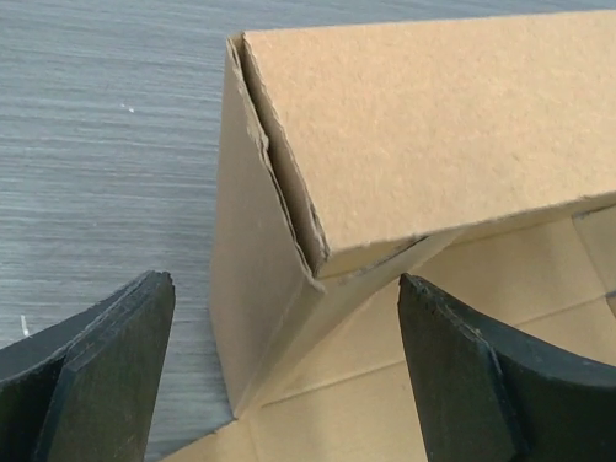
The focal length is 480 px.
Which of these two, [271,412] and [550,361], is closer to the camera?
[550,361]

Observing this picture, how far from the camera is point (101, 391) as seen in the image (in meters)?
0.094

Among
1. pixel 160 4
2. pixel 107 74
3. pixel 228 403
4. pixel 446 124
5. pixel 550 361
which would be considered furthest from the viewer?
pixel 160 4

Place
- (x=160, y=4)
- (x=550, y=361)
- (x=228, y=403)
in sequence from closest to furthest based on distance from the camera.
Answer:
1. (x=550, y=361)
2. (x=228, y=403)
3. (x=160, y=4)

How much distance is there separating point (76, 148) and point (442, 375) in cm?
25.5

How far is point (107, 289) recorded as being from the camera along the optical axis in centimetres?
25.2

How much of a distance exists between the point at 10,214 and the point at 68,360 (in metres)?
0.215

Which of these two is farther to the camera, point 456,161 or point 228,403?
point 228,403

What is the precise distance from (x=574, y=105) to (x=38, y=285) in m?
0.247

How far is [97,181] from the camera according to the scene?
0.909 feet

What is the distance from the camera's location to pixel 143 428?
120mm

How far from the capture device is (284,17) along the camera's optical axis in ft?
1.215

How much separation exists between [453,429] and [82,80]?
0.301 metres

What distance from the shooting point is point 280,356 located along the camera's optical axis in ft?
0.486

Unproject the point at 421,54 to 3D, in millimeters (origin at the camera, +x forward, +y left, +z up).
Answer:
(113, -26, 41)

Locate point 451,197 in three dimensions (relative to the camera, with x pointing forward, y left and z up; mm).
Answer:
(96, -28, 7)

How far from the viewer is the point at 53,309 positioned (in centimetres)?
24.2

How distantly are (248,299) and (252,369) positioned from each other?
34 millimetres

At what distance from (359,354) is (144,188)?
0.514 ft

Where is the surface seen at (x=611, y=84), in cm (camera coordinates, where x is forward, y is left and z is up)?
(12.2, -7.7, 3.7)

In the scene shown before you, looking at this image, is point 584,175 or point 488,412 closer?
point 488,412

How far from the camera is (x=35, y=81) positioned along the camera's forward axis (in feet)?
0.970

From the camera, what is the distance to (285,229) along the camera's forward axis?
10.1 cm
